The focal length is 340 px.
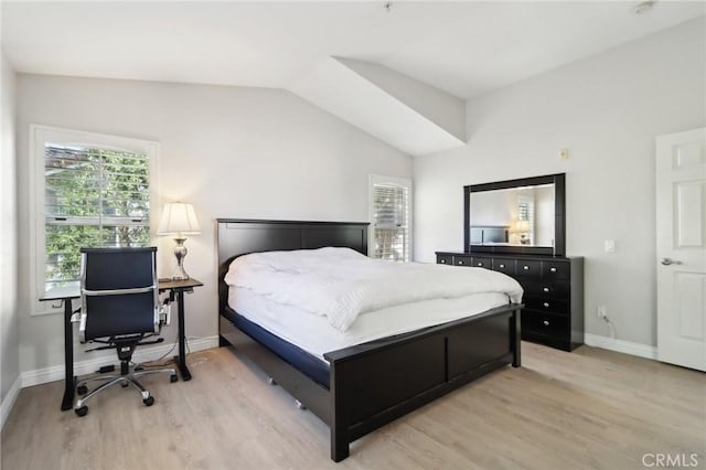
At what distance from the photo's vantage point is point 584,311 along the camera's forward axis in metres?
3.69

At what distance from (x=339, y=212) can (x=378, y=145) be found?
49.6 inches

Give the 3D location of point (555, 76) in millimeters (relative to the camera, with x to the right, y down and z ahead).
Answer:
(2321, -1815, 3906)

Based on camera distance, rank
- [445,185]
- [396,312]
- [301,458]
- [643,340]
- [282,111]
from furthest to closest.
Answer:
1. [445,185]
2. [282,111]
3. [643,340]
4. [396,312]
5. [301,458]

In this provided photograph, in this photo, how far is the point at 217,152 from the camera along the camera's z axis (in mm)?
3705

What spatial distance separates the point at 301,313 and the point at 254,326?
875mm

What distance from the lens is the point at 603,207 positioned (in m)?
3.55

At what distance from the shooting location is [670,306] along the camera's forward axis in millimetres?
3068

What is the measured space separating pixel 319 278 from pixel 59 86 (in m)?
2.80

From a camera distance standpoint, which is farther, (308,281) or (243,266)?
(243,266)

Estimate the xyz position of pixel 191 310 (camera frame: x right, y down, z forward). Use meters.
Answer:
(-1.69, 0.79, 3.55)

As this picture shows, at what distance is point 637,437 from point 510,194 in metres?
2.91

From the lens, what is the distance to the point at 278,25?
2.68 metres

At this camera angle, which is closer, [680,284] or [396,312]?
[396,312]

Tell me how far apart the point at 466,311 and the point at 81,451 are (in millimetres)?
2564

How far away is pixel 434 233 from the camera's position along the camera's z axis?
208 inches

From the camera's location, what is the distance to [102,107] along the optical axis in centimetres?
309

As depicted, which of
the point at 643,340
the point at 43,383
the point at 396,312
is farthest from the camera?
the point at 643,340

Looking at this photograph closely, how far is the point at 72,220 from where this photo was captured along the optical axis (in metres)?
2.96

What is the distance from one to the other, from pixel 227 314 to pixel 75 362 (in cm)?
128

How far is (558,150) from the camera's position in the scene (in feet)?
12.7

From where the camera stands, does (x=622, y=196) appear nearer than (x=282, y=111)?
Yes

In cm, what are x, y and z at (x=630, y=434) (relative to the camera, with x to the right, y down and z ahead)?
(164, 118, 201)
